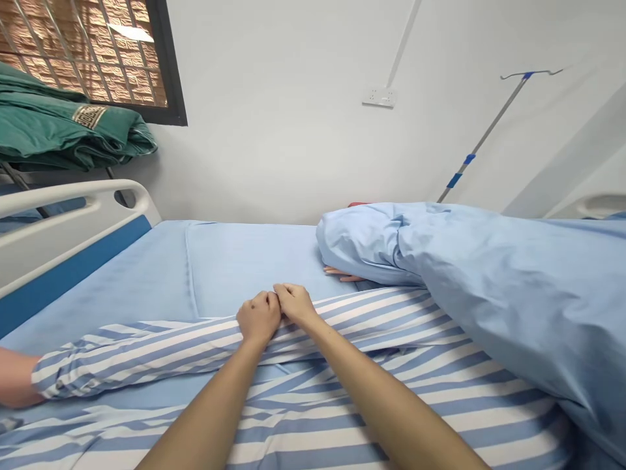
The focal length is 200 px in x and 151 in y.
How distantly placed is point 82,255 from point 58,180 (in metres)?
0.777

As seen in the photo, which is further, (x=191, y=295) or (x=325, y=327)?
(x=191, y=295)

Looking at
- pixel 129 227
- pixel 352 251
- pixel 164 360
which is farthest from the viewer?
pixel 129 227

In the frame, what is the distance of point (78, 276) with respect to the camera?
475mm

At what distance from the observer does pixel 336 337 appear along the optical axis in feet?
0.984

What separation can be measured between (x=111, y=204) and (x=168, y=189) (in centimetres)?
70.5

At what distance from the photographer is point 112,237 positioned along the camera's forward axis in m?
0.591

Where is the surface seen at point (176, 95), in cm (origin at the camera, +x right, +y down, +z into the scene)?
(-65.1, -87.9, 90.6)

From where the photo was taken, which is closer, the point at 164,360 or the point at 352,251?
the point at 164,360

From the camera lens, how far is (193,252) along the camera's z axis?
0.651m

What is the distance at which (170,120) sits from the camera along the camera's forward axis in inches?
38.40

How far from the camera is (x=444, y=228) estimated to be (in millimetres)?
427

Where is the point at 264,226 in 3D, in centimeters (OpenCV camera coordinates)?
(-22.7, -5.2, 91.9)

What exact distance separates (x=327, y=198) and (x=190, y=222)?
75.3 centimetres

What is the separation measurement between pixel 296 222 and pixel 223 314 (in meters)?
0.857

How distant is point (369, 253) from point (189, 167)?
46.24 inches

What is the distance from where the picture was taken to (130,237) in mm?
671

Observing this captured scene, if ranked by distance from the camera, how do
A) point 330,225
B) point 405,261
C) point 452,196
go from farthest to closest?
point 452,196 > point 330,225 > point 405,261

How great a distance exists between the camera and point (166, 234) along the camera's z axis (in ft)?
2.454

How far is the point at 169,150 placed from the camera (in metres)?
1.059

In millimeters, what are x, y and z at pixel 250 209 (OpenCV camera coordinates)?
(-382, -204, 1203)

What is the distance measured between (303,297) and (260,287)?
0.782 ft

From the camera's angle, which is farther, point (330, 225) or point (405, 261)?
point (330, 225)
